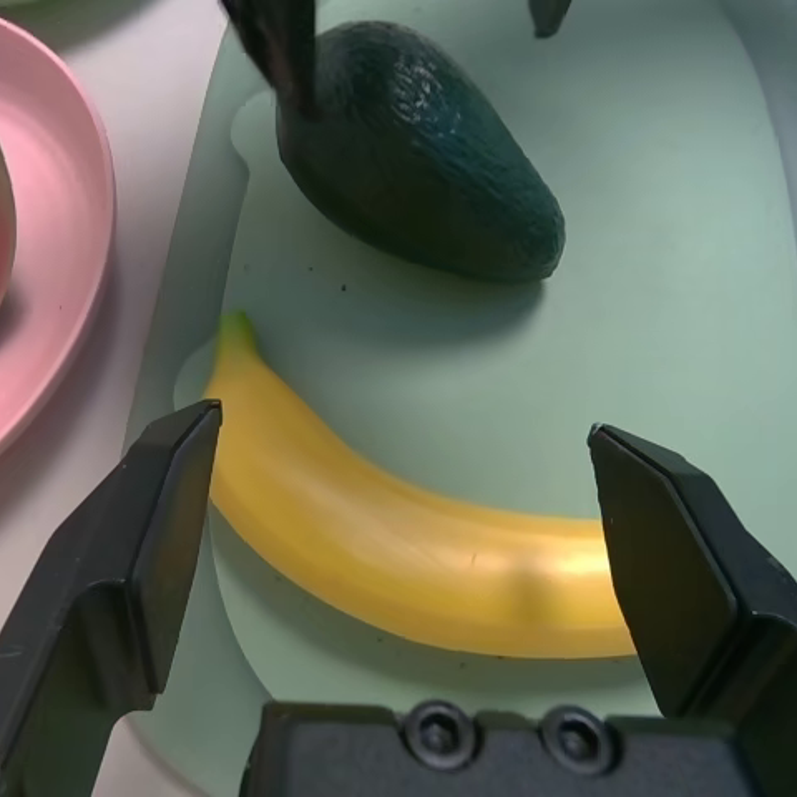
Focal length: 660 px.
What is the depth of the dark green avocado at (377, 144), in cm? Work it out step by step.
True size ≈ 5.7 cm
Edge pixels: (305, 196), (469, 79)
Size in the image = √((469 − 305)² + (196 − 79)²) = 201 px
Distance = focal length × true size ÷ size in the image = 660 × 5.7 ÷ 201 = 18.7 cm
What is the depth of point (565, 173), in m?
0.221
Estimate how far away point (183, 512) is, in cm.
10.0
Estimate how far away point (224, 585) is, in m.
0.187
